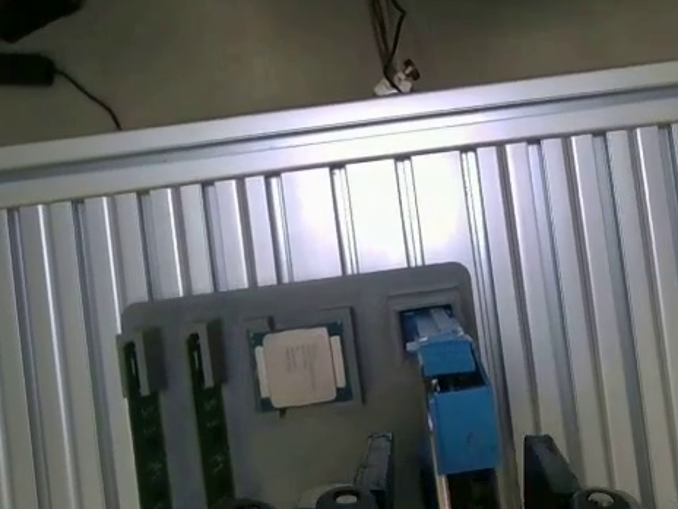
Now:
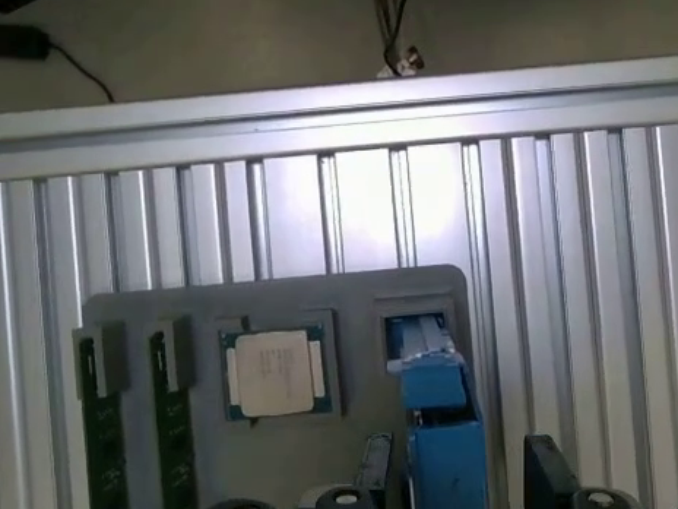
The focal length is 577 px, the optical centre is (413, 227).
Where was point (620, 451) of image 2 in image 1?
[617, 426]
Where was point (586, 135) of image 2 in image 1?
[573, 139]
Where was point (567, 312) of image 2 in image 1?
[563, 301]
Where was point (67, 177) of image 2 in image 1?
[102, 197]
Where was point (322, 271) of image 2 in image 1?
[338, 273]
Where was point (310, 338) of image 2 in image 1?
[331, 334]
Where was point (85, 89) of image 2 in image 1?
[91, 114]
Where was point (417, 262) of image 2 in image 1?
[424, 261]
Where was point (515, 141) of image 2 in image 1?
[508, 147]
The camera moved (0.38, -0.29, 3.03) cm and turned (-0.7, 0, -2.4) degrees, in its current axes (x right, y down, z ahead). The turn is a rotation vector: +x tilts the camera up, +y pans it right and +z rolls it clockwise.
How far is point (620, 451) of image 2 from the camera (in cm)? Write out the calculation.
In image 1: (617, 426)
Lens distortion: small
Without the rotation = (617, 426) rotated by (0.7, 0, 2.4) degrees = (608, 426)
Parallax in y = 426 − 451 = -25 px
Pixels from centre = 426 − 227 = 199 px
Depth = (focal length × move down − pixels from centre × move ahead) / parallax = (577 × (-0.29) − 199 × 3.03) / (-25) = (-167.33 − 602.97) / (-25) = -770.3 / (-25) = 30.8 cm
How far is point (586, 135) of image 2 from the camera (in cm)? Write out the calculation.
In image 1: (573, 139)
Lens distortion: small
Without the rotation = (573, 139) rotated by (0.7, 0, 2.4) degrees = (577, 139)
Parallax in x = 577 − 586 = -9 px, too small to triangulate
Depth ≈ 31.3 cm
